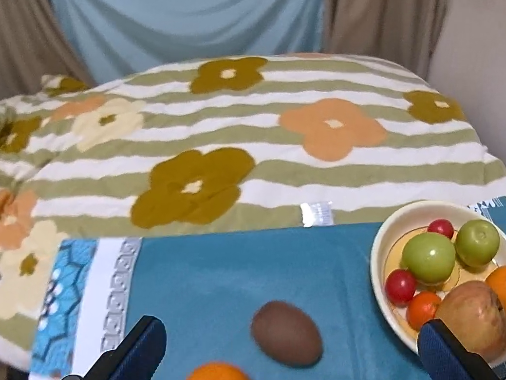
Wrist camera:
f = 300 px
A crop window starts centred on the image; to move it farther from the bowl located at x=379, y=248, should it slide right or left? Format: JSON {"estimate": "left"}
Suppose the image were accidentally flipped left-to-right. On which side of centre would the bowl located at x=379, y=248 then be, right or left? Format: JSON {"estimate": "left"}
